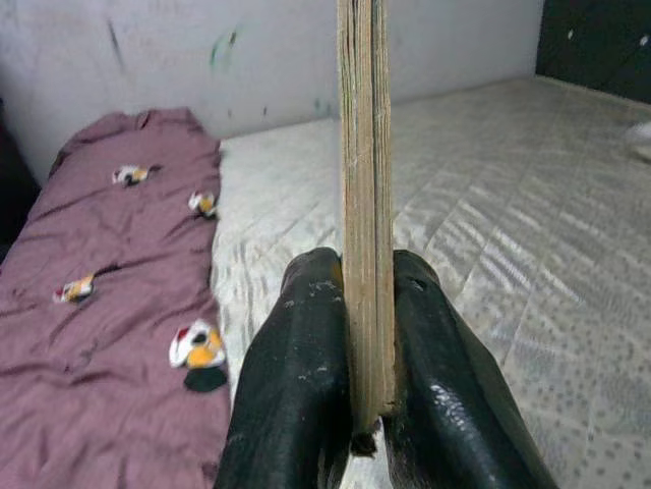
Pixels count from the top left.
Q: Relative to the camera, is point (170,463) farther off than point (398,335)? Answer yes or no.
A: Yes
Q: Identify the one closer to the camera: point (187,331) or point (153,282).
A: point (187,331)
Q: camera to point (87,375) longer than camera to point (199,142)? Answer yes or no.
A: No
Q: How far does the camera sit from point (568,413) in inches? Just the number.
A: 17.9
